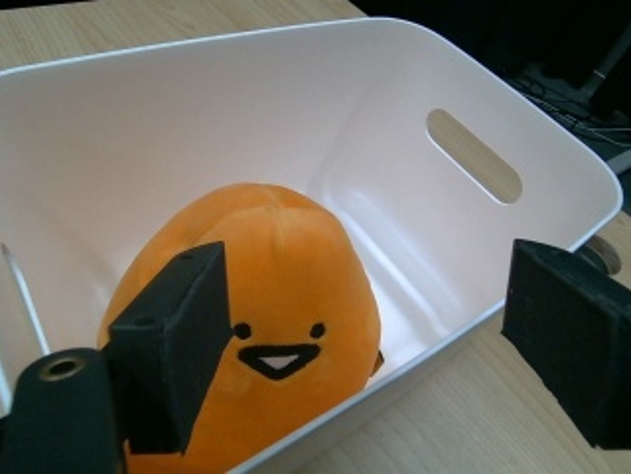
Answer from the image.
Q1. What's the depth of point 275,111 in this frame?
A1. 27.1 cm

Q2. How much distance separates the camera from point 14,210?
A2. 19.2 cm

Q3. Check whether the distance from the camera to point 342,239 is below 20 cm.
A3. yes

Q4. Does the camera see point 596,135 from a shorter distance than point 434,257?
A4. no

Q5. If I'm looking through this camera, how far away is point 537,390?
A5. 28.8 cm

